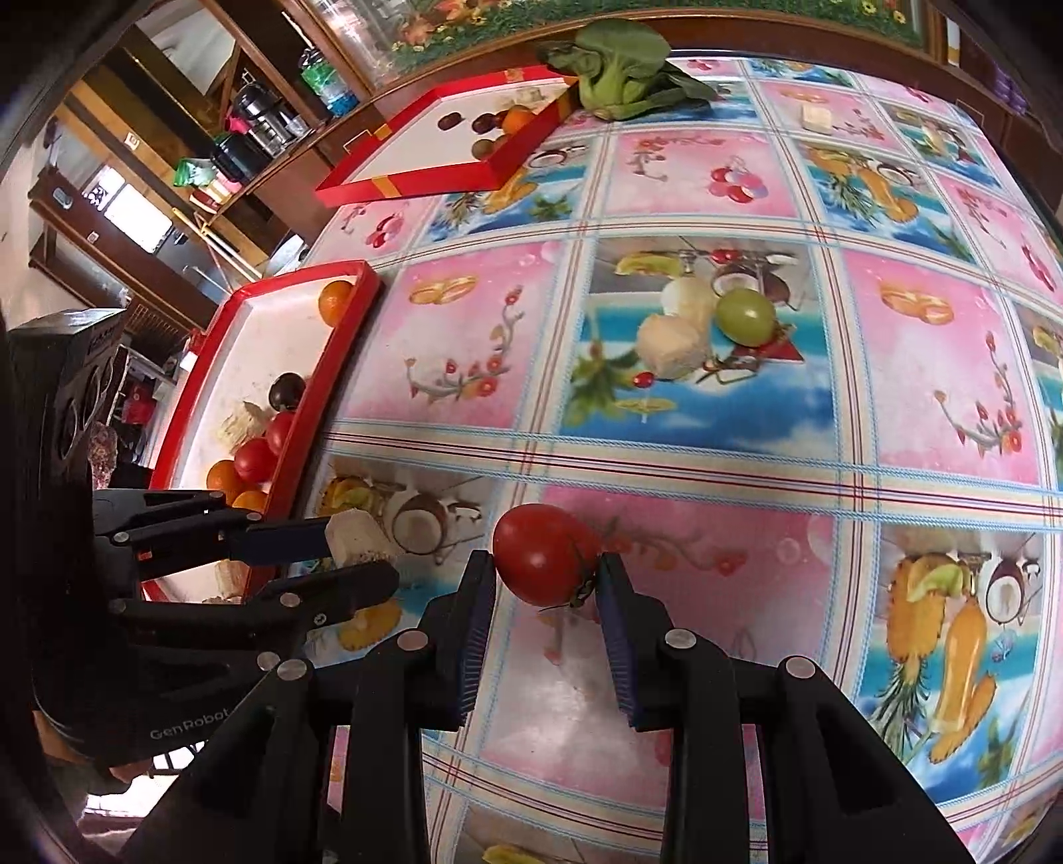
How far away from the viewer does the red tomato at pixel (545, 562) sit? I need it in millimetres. The red tomato at pixel (545, 562) sits about 110 mm away.
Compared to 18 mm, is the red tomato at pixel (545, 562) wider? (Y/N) Y
